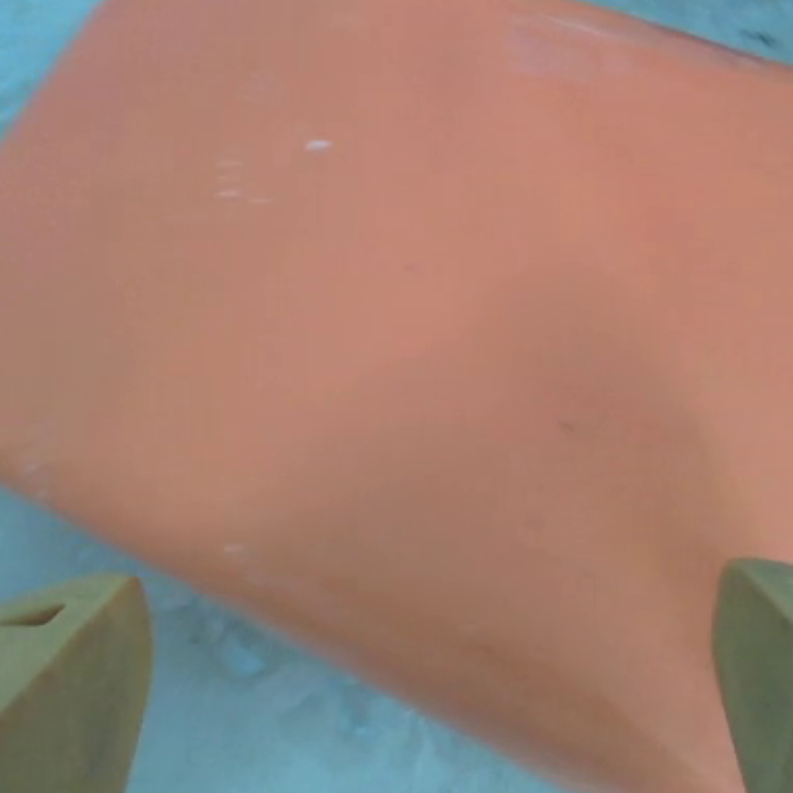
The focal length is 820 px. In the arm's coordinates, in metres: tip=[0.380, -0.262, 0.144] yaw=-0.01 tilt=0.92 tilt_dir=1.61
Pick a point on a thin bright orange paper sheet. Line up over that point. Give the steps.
Thin bright orange paper sheet: at (437, 303)
Spot straight below the gripper: (445, 638)
Offset right in the picture ≈ -0.001 m
Offset up in the picture ≈ 0.062 m
Picture right, in the arm's axes = (cos(yaw), sin(yaw)) = (cos(-0.01), sin(-0.01)) = (1.000, -0.010)
Picture up, in the arm's axes = (-sin(yaw), cos(yaw)) = (0.010, 1.000)
Move = offset right × picture right + offset up × picture up = -0.001 × (1.000, -0.010) + 0.062 × (0.010, 1.000) = (0.000, 0.062) m
Goal = tip + move = (0.380, -0.262) + (0.000, 0.062) = (0.380, -0.200) m
Distance to move = √(0.000² + 0.062²) = 0.062 m
Already lined up (within 0.02 m)? 0.062 ≥ 0.02, so no
